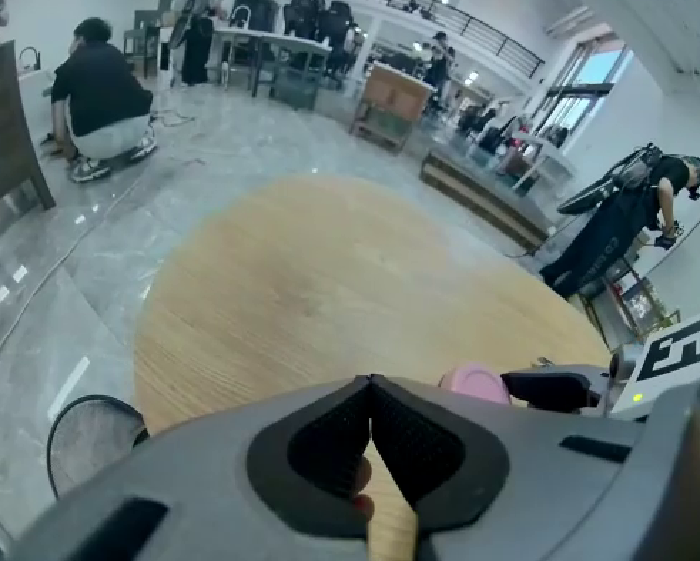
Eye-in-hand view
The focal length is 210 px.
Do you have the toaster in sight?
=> No
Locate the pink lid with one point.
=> (478, 384)
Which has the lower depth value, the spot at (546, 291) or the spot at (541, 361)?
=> The spot at (541, 361)
